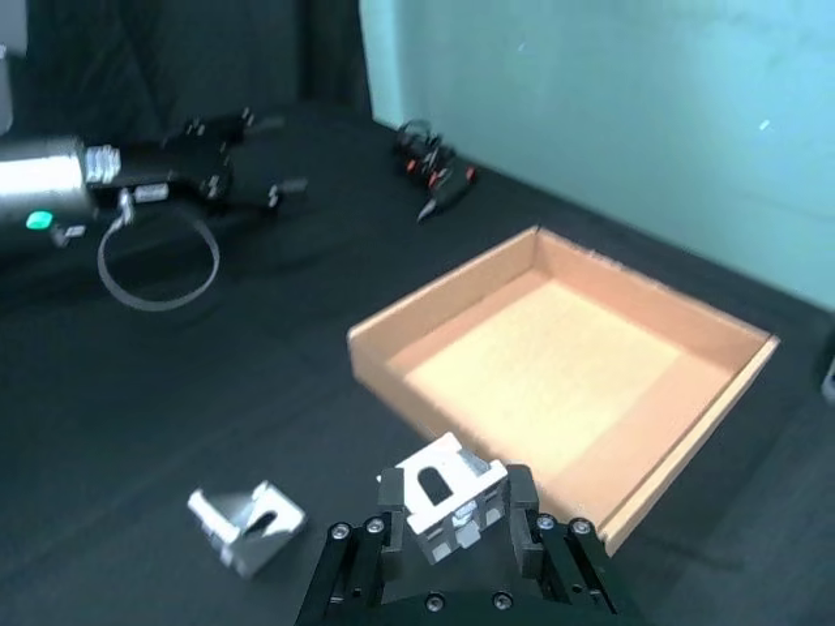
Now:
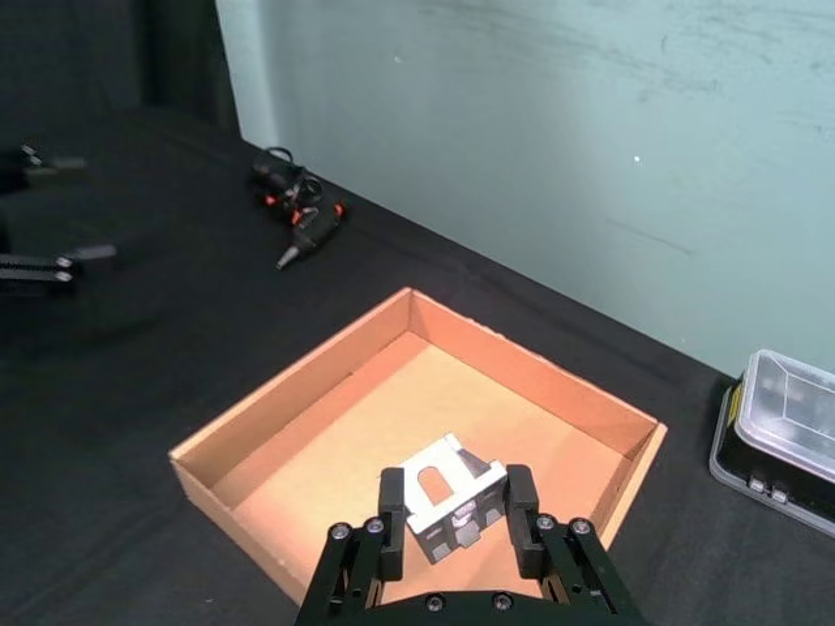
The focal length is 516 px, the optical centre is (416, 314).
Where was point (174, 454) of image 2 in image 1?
[350, 335]
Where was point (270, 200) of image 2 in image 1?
[411, 165]
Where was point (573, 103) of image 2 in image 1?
[697, 74]
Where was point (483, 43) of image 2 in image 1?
[606, 23]
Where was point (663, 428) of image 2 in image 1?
[772, 344]
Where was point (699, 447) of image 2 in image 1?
[813, 376]
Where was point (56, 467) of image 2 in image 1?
[261, 349]
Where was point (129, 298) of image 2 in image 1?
[302, 239]
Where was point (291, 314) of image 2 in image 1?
[430, 255]
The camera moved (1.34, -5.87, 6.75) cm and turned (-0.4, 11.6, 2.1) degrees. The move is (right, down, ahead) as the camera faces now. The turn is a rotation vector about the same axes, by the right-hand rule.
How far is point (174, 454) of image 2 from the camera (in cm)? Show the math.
In image 1: (350, 335)
Lens distortion: small
With the camera's turn undone = (350, 335) rotated by (0.4, -11.6, -2.1) degrees = (240, 337)
Disparity in y = 337 − 454 = -117 px
Pixels from centre = 337 − 314 = 23 px
Depth = (focal length × move down − pixels from centre × move ahead) / disparity = (516 × (-5.87) − 23 × 6.75) / (-117) = (-3028.92 − 155.25) / (-117) = -3184.17 / (-117) = 27.2 cm
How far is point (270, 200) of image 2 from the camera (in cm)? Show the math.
In image 1: (411, 165)
Lens distortion: small
With the camera's turn undone = (411, 165) rotated by (0.4, -11.6, -2.1) degrees = (299, 160)
Disparity in y = 160 − 200 = -40 px
Pixels from centre = 160 − 314 = -154 px
Depth = (focal length × move down − pixels from centre × move ahead) / disparity = (516 × (-5.87) − (-154) × 6.75) / (-40) = (-3028.92 − (-1039.5)) / (-40) = -1989.42 / (-40) = 49.7 cm
